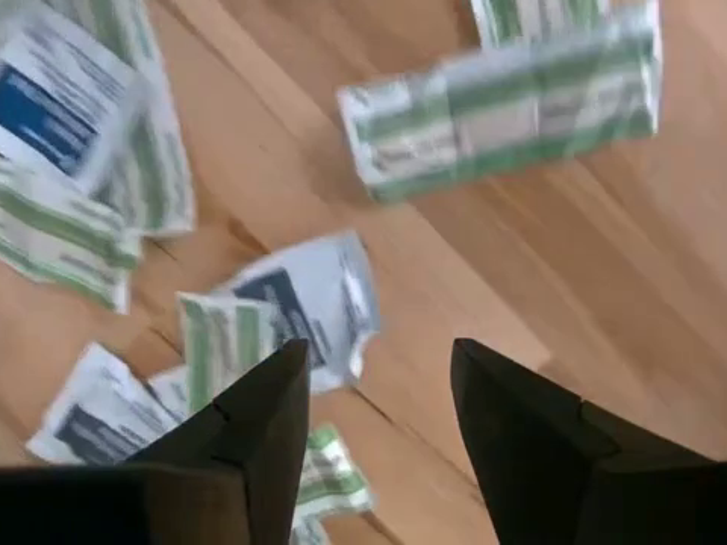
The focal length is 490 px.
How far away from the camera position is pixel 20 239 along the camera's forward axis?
166 millimetres

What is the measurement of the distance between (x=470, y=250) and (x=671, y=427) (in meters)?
0.088

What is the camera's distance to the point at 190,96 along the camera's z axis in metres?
0.152

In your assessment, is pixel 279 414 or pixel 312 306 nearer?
pixel 279 414

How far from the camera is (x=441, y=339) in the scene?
163mm

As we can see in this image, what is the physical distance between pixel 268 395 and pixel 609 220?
0.120 meters

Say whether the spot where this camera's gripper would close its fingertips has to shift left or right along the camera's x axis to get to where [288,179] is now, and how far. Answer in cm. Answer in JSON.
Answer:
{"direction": "left", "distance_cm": 2.9}

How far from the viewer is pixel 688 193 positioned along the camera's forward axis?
0.475ft

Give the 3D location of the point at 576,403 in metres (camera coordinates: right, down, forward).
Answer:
(0.032, 0.020, 0.074)

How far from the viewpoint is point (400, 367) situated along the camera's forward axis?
0.545 ft

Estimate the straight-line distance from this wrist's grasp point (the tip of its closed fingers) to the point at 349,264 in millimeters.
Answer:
55

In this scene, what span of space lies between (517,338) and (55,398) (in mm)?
172

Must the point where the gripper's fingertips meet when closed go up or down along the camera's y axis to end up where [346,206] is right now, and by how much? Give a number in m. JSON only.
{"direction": "up", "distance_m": 0.040}

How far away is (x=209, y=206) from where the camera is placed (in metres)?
0.159

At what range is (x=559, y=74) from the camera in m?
0.140

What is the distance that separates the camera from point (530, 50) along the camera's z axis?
0.458 ft

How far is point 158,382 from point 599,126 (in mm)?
168

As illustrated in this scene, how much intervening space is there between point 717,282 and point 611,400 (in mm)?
48

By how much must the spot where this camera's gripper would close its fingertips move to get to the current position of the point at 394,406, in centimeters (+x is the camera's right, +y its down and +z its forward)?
(0.5, 2.7, 6.0)

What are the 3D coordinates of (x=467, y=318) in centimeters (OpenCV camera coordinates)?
(3.3, 1.5, 16.0)

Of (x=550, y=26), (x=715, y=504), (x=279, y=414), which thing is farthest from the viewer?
(x=550, y=26)

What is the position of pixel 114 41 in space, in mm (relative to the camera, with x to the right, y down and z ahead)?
(-78, -72, 149)

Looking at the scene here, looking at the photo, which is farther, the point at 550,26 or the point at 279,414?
the point at 550,26

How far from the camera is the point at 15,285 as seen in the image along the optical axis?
17.2 cm

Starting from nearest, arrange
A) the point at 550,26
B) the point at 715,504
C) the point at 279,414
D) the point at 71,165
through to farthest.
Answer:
the point at 715,504 → the point at 279,414 → the point at 550,26 → the point at 71,165

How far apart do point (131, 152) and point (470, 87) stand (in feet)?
0.357

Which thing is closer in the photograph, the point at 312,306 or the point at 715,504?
the point at 715,504
